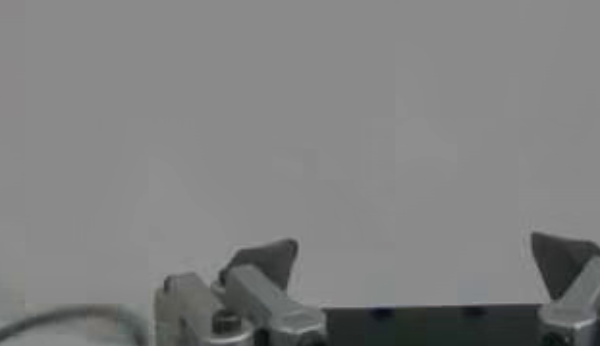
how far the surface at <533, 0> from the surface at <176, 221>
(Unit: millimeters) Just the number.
297
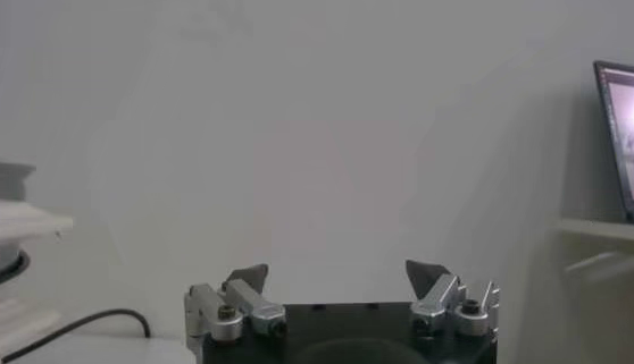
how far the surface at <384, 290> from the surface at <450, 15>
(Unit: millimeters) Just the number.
444
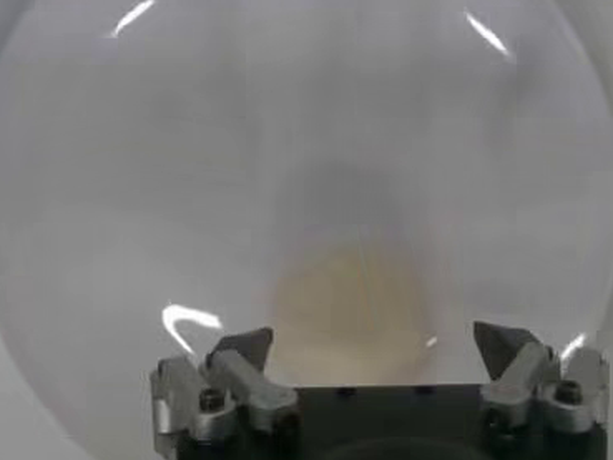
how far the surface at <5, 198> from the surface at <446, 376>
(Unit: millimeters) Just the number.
236
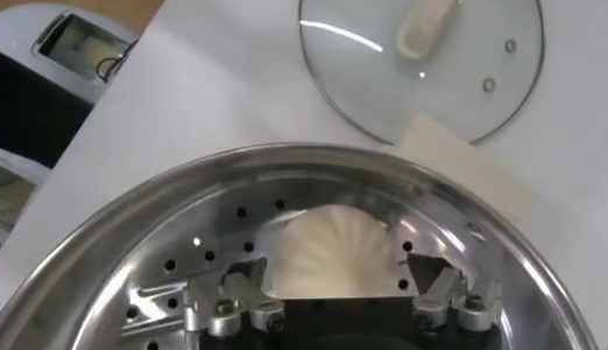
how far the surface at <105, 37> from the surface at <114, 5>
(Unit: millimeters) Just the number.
261
